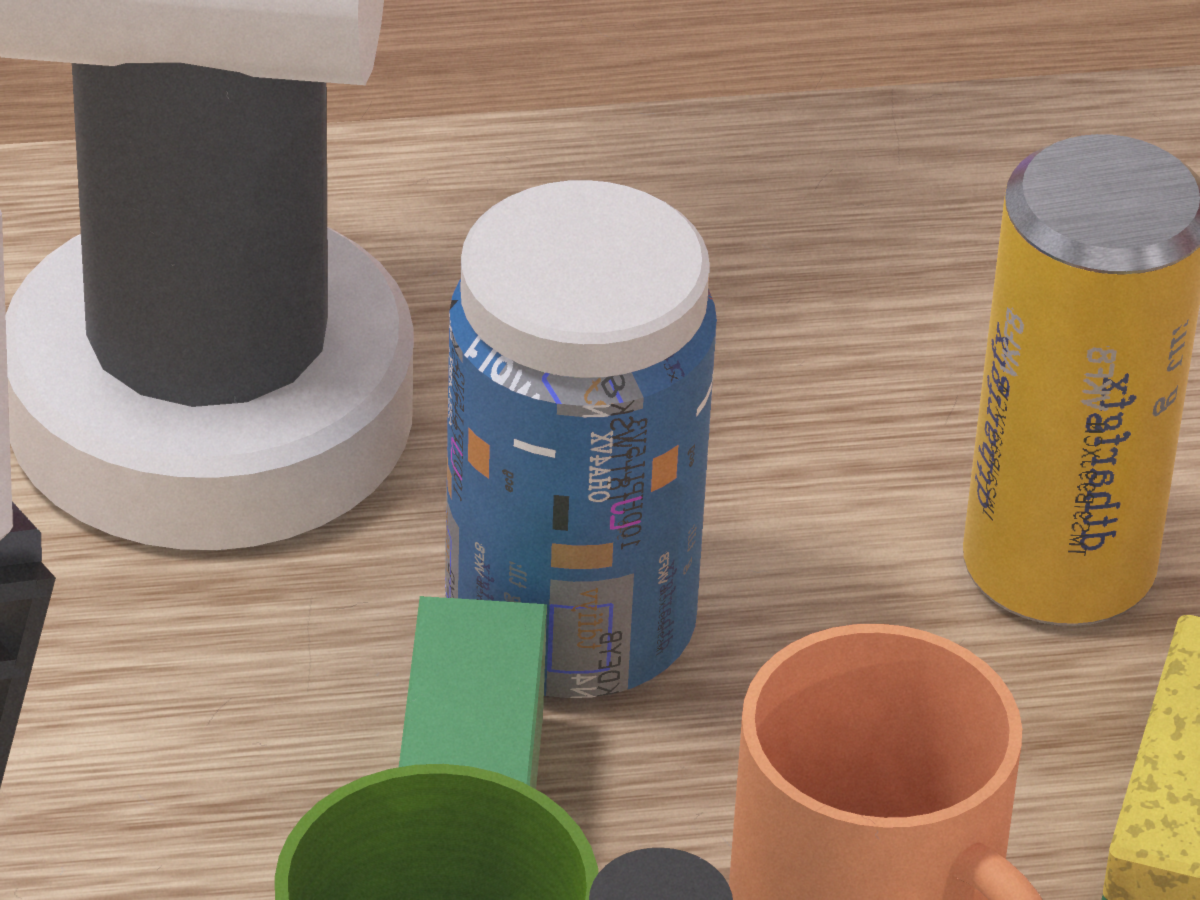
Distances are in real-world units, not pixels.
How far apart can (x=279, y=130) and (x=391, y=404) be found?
10.0 centimetres

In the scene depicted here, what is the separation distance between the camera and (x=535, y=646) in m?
1.219

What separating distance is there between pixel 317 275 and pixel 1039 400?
0.653ft

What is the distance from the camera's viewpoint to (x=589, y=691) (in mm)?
1256

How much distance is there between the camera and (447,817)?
3.628 ft

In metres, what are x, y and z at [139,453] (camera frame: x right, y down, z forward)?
(-0.123, 0.001, 1.279)

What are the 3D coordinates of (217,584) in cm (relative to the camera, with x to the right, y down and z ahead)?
(-10.3, 3.6, 129.2)

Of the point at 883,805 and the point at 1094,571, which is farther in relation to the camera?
the point at 1094,571

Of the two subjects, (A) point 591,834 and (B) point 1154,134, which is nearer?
(A) point 591,834

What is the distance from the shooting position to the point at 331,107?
8.389 feet

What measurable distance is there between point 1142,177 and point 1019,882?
0.206 m

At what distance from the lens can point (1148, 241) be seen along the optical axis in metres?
1.202

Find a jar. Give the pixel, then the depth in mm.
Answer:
(582, 426), 1191 mm

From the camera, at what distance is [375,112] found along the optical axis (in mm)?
2555

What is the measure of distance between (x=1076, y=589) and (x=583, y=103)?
1316mm

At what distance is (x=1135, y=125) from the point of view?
144.8 centimetres

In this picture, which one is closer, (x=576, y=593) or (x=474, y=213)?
(x=576, y=593)

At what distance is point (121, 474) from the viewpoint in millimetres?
1282
